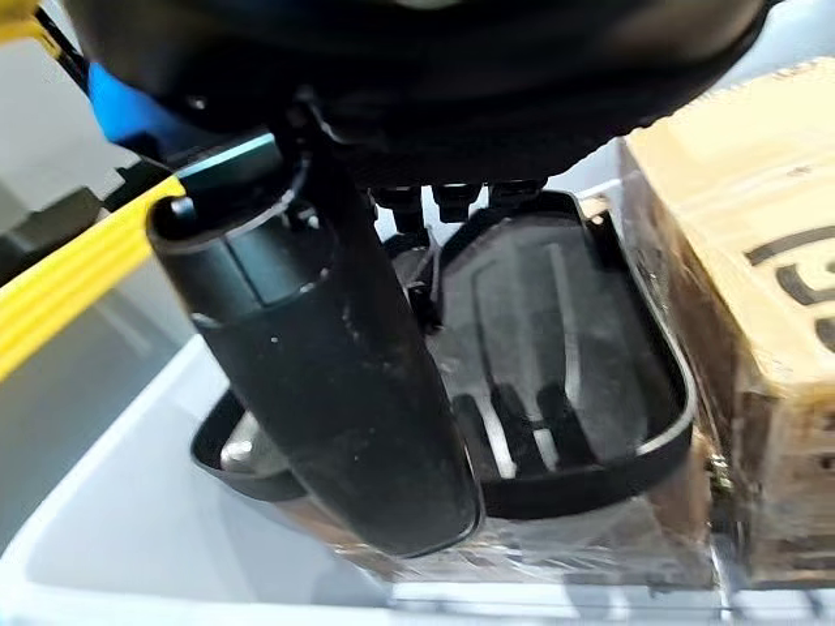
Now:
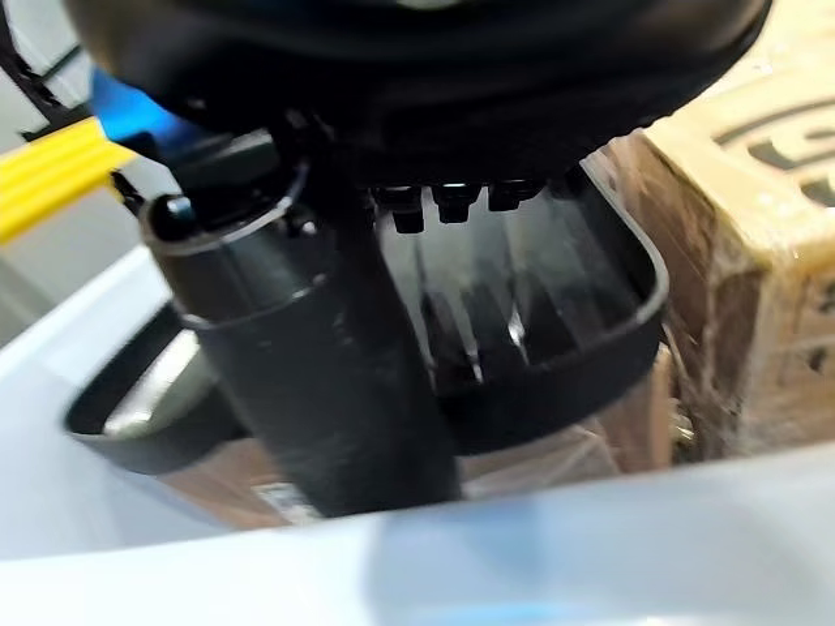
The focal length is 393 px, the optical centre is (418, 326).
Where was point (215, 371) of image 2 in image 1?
on the gripper
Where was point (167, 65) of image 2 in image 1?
on the gripper
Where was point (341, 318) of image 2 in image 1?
on the gripper
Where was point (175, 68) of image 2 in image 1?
on the gripper
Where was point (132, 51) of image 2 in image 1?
on the gripper
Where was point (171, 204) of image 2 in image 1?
on the gripper
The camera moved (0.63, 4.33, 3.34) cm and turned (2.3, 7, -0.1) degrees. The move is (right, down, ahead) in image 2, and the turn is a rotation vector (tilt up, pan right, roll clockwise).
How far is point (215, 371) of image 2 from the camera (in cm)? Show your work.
Same point in image 1: it moves with the camera, so can't triangulate
Depth by eye ~ 6.2 cm
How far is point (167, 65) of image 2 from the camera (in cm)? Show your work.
Same point in image 1: it moves with the camera, so can't triangulate
Depth by eye ~ 4.6 cm
